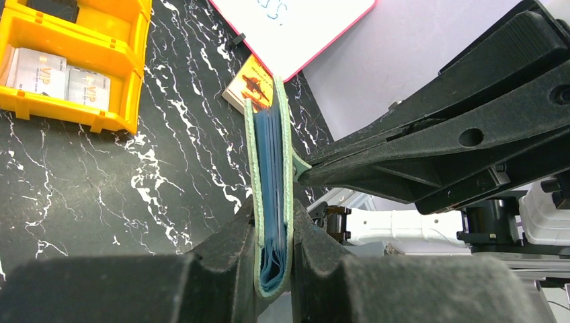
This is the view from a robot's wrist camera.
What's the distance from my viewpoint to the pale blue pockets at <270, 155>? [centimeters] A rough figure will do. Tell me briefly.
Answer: 10 cm, roughly.
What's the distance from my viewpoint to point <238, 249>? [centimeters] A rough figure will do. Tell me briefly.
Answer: 8 cm, roughly.
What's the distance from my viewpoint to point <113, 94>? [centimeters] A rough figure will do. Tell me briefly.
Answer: 49 cm, roughly.
